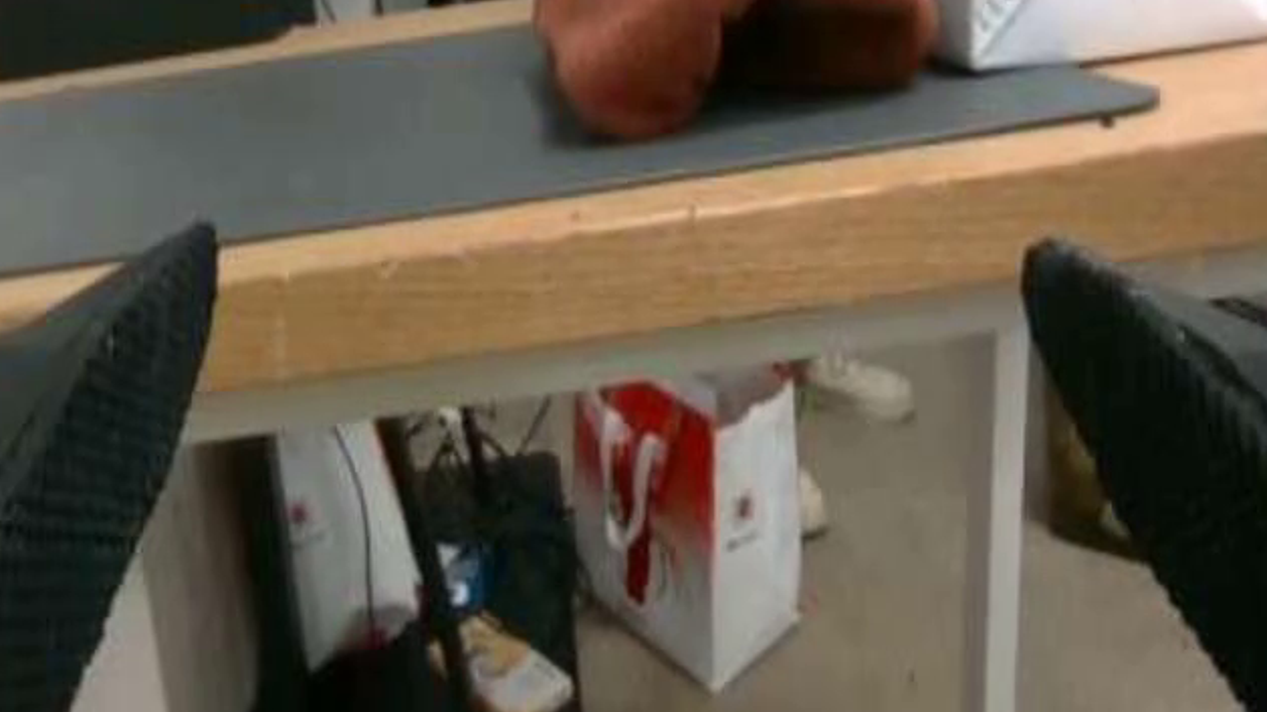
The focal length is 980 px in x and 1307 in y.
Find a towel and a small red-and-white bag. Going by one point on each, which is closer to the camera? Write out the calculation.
Towel: pixel (735, 11), depth ≈ 32.9 cm
Small red-and-white bag: pixel (682, 517), depth ≈ 131.8 cm
Compare the depths: 32.9 < 131.8
Closer: towel
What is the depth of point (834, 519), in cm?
160.7
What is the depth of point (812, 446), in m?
1.813
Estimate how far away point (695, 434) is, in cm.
128.2
